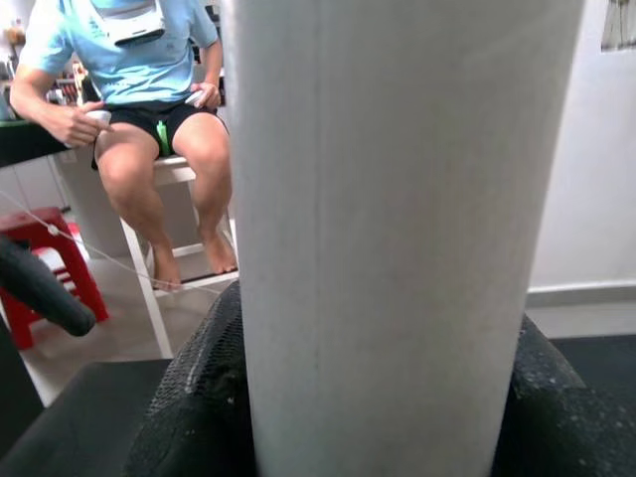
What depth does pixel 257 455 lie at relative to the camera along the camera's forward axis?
0.062 meters

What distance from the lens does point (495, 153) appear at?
0.048 m

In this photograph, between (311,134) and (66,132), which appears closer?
(311,134)

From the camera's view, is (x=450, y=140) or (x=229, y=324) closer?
(x=450, y=140)

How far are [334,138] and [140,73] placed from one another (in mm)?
1363

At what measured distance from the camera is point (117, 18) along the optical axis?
43.34 inches

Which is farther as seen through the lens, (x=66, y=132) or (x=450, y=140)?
(x=66, y=132)

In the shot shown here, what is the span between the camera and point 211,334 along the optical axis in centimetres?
6.7

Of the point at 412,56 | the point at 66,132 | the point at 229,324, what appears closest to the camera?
the point at 412,56

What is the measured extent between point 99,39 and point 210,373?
1336 millimetres

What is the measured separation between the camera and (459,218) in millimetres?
49

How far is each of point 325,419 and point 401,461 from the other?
1.2 centimetres

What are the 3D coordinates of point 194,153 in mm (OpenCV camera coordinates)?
(-374, -256, 1219)

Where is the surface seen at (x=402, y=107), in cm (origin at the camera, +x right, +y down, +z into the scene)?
(0.9, -1.4, 4.4)

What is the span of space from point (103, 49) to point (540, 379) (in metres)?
1.363

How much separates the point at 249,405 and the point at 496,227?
4.4cm

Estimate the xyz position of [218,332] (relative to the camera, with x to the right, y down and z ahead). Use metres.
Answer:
(-0.017, 0.016, 0.067)

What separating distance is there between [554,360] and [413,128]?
45 mm

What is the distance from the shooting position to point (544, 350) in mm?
66

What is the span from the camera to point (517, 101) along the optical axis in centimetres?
4.6

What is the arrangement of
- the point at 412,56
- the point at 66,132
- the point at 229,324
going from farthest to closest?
1. the point at 66,132
2. the point at 229,324
3. the point at 412,56

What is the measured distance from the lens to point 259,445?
0.061 m

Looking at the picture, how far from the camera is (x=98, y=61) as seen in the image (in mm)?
1150
